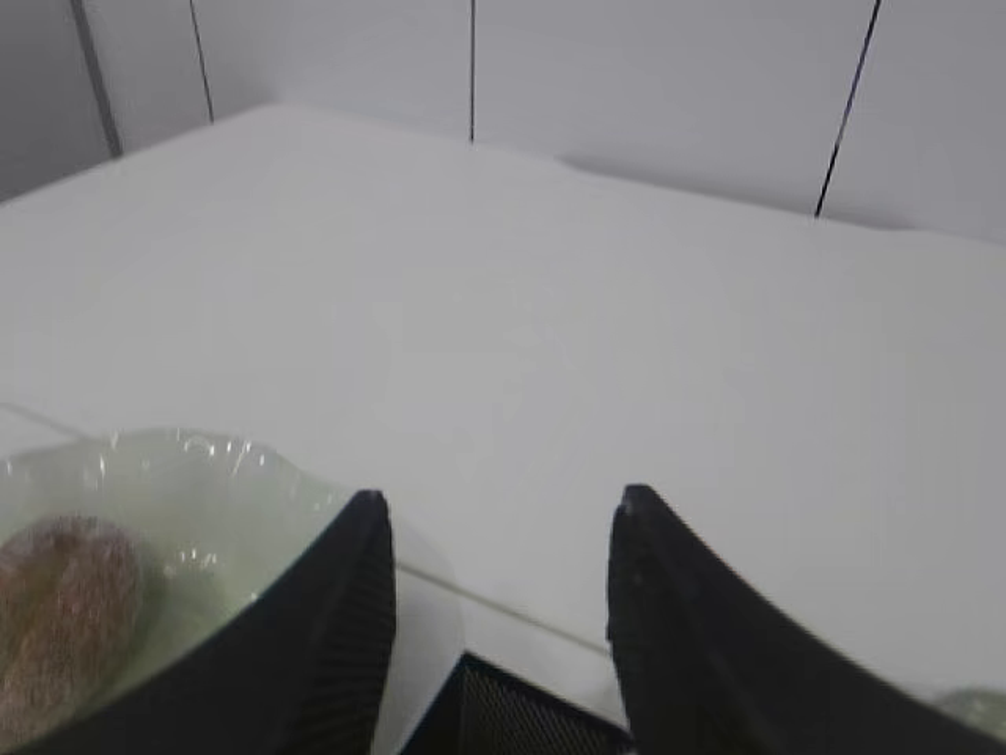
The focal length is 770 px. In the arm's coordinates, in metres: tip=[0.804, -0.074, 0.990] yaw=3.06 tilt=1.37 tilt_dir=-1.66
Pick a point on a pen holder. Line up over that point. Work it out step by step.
Pen holder: at (519, 716)
Going straight down, the gripper lands: below the image
Gap right in the image ≈ 0.013 m
Gap up in the image ≈ 0.042 m
Image right, in the arm's axes = (cos(yaw), sin(yaw)) = (cos(3.06), sin(3.06)) = (-0.997, 0.082)
Image up, in the arm's axes = (-sin(yaw), cos(yaw)) = (-0.082, -0.997)
Move = gap right × image right + gap up × image up = 0.013 × (-0.997, 0.082) + 0.042 × (-0.082, -0.997) = (-0.016, -0.041) m
Goal = tip + move = (0.804, -0.074) + (-0.016, -0.041) = (0.788, -0.115) m
Length of the move = √((-0.016)² + (-0.041)²) = 0.044 m
Lined up already (within 0.02 m)? 0.044 ≥ 0.02, so no
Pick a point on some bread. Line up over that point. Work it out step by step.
Bread: at (63, 604)
Going straight down, the gripper lands: below the image
Gap right in the image ≈ -0.159 m
Gap up in the image ≈ 0.104 m
Image right, in the arm's axes = (cos(yaw), sin(yaw)) = (cos(3.06), sin(3.06)) = (-0.997, 0.082)
Image up, in the arm's axes = (-sin(yaw), cos(yaw)) = (-0.082, -0.997)
Move = gap right × image right + gap up × image up = -0.159 × (-0.997, 0.082) + 0.104 × (-0.082, -0.997) = (0.150, -0.117) m
Goal = tip + move = (0.804, -0.074) + (0.150, -0.117) = (0.954, -0.191) m
Length of the move = √(0.150² + (-0.117)²) = 0.190 m
Lined up already (within 0.02 m)? 0.190 ≥ 0.02, so no
